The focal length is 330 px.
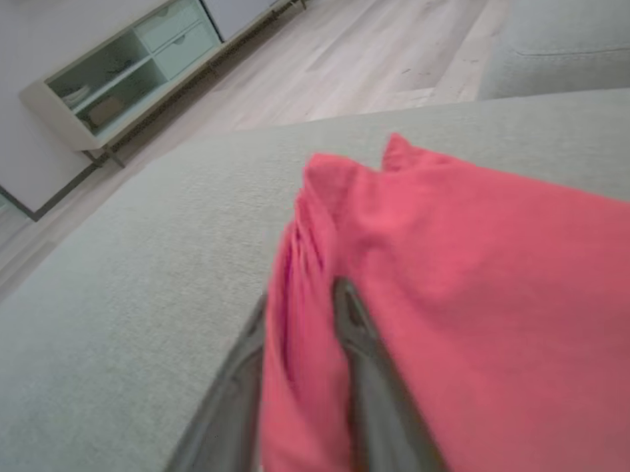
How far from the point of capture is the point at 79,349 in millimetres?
218

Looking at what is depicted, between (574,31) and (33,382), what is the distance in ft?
1.860

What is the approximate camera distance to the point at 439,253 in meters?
0.129

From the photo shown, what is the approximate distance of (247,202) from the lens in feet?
0.862

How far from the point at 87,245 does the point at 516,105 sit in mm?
413

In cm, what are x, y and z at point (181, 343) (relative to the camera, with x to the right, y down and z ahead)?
(-7.7, 6.1, 18.1)

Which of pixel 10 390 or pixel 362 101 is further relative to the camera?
pixel 362 101

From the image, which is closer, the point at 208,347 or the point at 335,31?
the point at 208,347

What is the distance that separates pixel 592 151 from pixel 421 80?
108.9 cm

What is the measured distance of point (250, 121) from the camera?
58.37 inches

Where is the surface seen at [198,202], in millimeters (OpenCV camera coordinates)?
(-106, -31, 299)

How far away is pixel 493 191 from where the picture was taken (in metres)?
0.144

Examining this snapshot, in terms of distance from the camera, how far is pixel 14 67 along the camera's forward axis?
164.3cm

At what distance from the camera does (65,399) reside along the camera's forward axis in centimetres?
19.0

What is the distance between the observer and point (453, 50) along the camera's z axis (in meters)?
1.193

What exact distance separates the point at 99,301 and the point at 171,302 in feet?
0.281

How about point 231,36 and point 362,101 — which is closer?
point 362,101
